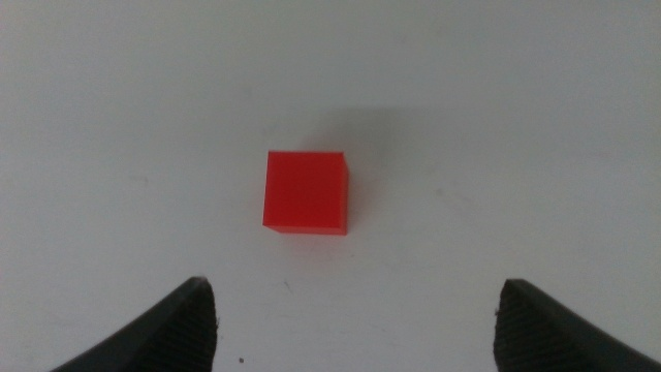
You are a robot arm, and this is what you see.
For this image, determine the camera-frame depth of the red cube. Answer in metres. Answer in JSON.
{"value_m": 0.289}
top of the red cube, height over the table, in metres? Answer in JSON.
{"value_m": 0.058}
